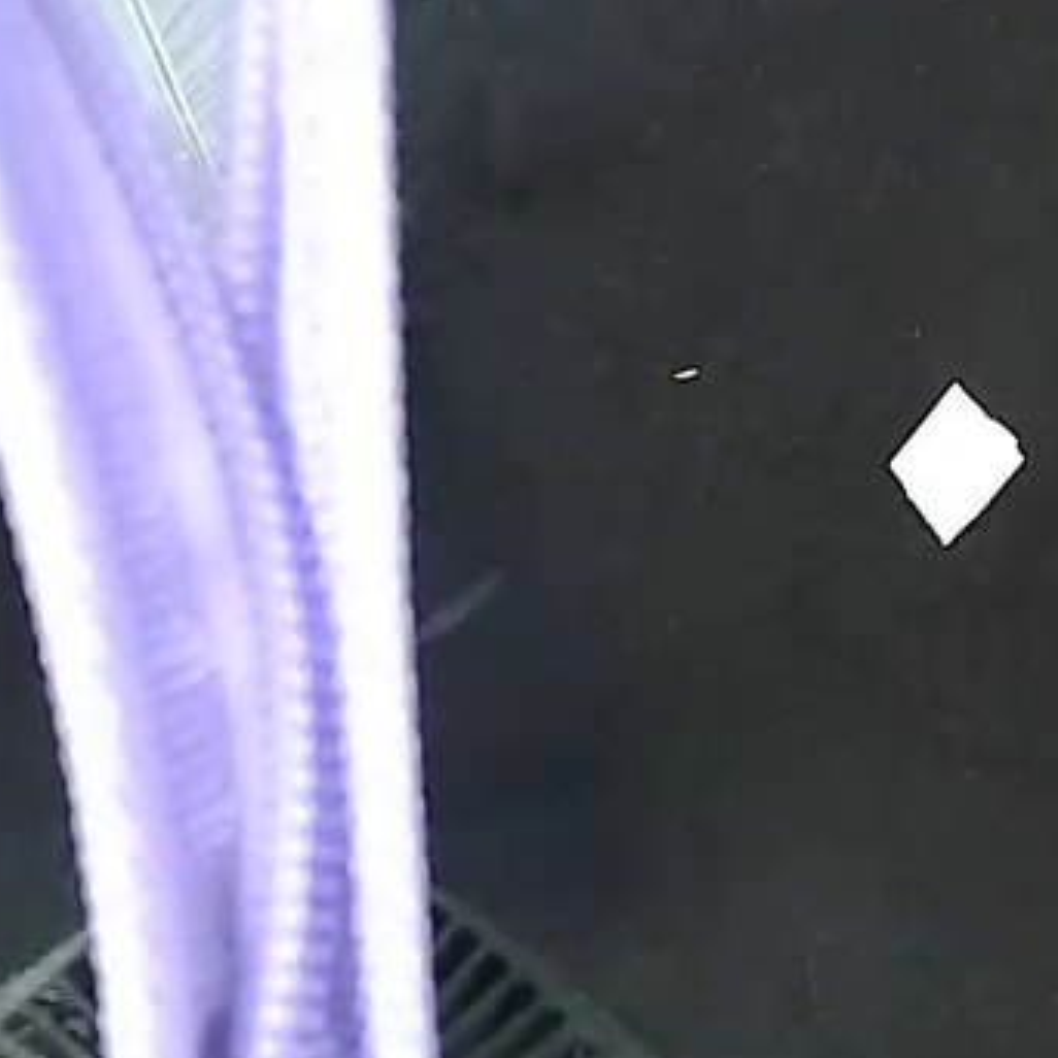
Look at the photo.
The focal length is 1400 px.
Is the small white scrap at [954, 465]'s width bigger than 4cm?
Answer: No.
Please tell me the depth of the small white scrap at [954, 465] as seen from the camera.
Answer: About 27.3cm.
